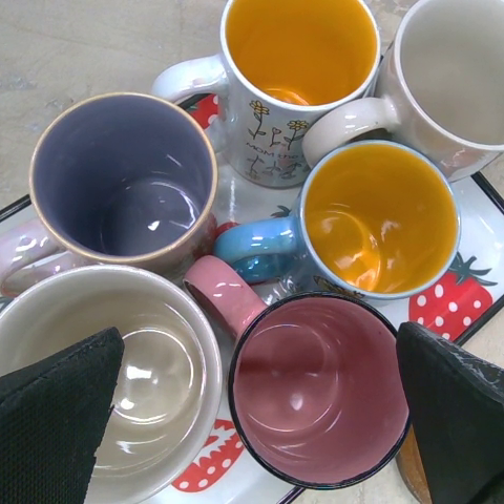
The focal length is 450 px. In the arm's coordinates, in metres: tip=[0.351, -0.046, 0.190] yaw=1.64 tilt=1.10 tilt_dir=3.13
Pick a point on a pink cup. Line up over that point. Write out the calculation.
Pink cup: pixel (317, 399)
Spot straight below the gripper: (249, 344)
Gap right in the picture: about 0.053 m
Gap up in the picture: about -0.029 m
Picture right, in the arm's axes = (cos(yaw), sin(yaw)) = (cos(1.64), sin(1.64)) = (-0.069, 0.998)
Picture up, in the arm's axes = (-sin(yaw), cos(yaw)) = (-0.998, -0.069)
Move = gap right * picture right + gap up * picture up = 0.053 * (-0.069, 0.998) + (-0.029) * (-0.998, -0.069) = (0.025, 0.055) m
Target = tip + move = (0.351, -0.046) + (0.025, 0.055) = (0.376, 0.009) m
Distance to move = sqrt(0.025^2 + 0.055^2) = 0.060 m
Lined up before the move (within 0.02 m)? 0.060 >= 0.02, so no
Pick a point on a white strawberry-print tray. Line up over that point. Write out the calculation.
White strawberry-print tray: pixel (225, 478)
Spot straight below the gripper: (249, 344)
Gap right in the picture: about -0.005 m
Gap up in the picture: about -0.079 m
Picture right, in the arm's axes = (cos(yaw), sin(yaw)) = (cos(1.64), sin(1.64)) = (-0.069, 0.998)
Picture up, in the arm's axes = (-sin(yaw), cos(yaw)) = (-0.998, -0.069)
Move = gap right * picture right + gap up * picture up = -0.005 * (-0.069, 0.998) + (-0.079) * (-0.998, -0.069) = (0.079, 0.000) m
Target = tip + move = (0.351, -0.046) + (0.079, 0.000) = (0.430, -0.046) m
Distance to move = sqrt(0.079^2 + 0.000^2) = 0.079 m
Lined up before the move (within 0.02 m)? 0.079 >= 0.02, so no
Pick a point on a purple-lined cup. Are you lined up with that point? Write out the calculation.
Purple-lined cup: pixel (123, 172)
Spot straight below the gripper: (249, 344)
Gap right in the picture: about -0.077 m
Gap up in the picture: about 0.111 m
Picture right, in the arm's axes = (cos(yaw), sin(yaw)) = (cos(1.64), sin(1.64)) = (-0.069, 0.998)
Picture up, in the arm's axes = (-sin(yaw), cos(yaw)) = (-0.998, -0.069)
Move = gap right * picture right + gap up * picture up = -0.077 * (-0.069, 0.998) + 0.111 * (-0.998, -0.069) = (-0.105, -0.085) m
Target = tip + move = (0.351, -0.046) + (-0.105, -0.085) = (0.246, -0.131) m
Distance to move = sqrt((-0.105)^2 + (-0.085)^2) = 0.135 m
Lined up (within 0.02 m)? 0.135 >= 0.02, so no
